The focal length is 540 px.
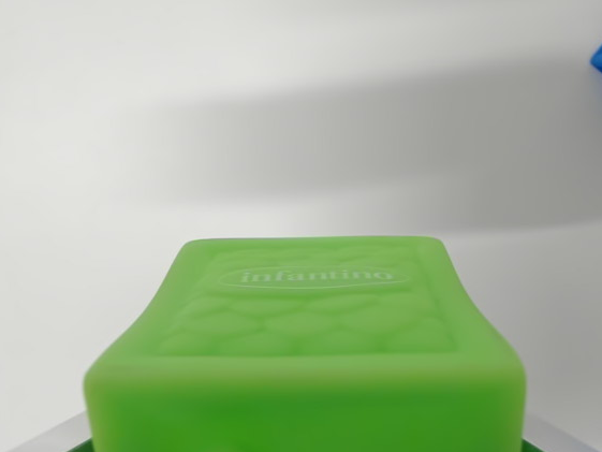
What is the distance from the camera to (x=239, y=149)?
241 millimetres

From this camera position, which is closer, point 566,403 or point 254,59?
point 254,59

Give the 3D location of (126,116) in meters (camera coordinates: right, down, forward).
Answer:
(-0.075, -0.047, 0.239)

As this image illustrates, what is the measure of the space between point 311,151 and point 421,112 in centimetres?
5.0

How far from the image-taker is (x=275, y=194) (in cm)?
24.5

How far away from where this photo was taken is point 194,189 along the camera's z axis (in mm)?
246

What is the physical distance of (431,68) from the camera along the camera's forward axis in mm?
227

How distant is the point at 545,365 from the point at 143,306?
197 mm

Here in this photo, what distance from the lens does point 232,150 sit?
241 millimetres

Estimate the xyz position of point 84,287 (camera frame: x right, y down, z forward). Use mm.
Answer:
(-102, 29, 262)

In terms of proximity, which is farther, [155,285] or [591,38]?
[155,285]

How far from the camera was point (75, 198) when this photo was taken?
0.250 meters

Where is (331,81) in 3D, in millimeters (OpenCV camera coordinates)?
(13, -61, 231)

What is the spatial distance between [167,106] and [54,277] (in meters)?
0.098

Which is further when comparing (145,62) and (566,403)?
(566,403)

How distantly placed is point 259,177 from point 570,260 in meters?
0.148

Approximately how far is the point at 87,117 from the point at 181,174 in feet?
0.150

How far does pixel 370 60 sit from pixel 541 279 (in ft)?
0.418

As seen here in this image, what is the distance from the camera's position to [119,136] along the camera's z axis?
0.242 metres

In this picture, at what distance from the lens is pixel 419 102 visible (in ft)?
0.759

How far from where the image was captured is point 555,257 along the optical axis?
9.72 inches
